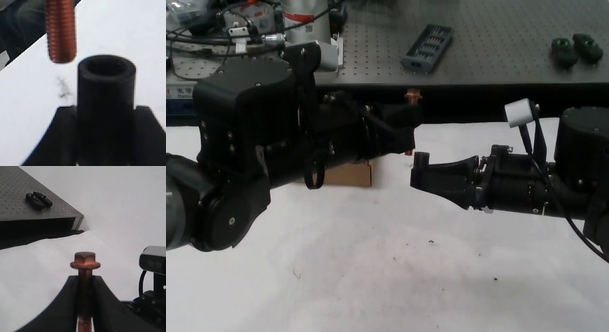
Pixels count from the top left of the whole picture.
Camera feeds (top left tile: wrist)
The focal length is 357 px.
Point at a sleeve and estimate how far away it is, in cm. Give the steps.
Pixel: (106, 95)
Endpoints: (76, 114), (133, 116)
Size in the image = √((133 - 76)² + (116 - 114)²) = 57 px
Actual size ≈ 1.7 cm
Distance from the camera = focal length · actual size / size in the image = 357 · 1.7 / 57 = 10.6 cm
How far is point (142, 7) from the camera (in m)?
0.565
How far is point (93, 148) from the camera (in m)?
0.104
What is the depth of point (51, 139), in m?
0.091
